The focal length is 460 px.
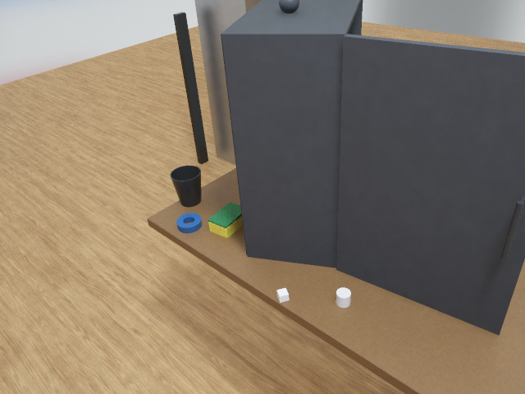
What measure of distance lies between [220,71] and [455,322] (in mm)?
2078

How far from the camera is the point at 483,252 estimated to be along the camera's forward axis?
840 millimetres

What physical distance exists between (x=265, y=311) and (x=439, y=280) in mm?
1099

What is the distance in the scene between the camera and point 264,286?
1073mm

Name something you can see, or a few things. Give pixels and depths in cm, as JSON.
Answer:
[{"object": "cup", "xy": [188, 187], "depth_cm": 131.9}]

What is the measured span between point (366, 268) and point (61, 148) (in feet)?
9.651

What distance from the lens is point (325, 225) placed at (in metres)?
1.044

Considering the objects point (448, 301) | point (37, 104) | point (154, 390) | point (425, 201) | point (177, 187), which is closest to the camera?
point (425, 201)

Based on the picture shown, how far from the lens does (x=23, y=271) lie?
2248 mm

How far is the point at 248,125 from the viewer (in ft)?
3.118

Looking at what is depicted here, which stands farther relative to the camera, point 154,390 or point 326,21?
point 154,390

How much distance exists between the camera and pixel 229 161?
300.6cm

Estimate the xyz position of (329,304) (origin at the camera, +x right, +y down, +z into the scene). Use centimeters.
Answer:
(14.9, 24.0, 101.3)

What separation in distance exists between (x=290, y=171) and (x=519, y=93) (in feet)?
1.502

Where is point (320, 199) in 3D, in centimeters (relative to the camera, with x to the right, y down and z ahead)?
(12.8, 0.5, 100.7)

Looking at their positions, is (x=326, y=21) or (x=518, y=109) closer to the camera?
(x=518, y=109)

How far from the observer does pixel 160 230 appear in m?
1.308

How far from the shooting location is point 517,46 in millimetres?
4585
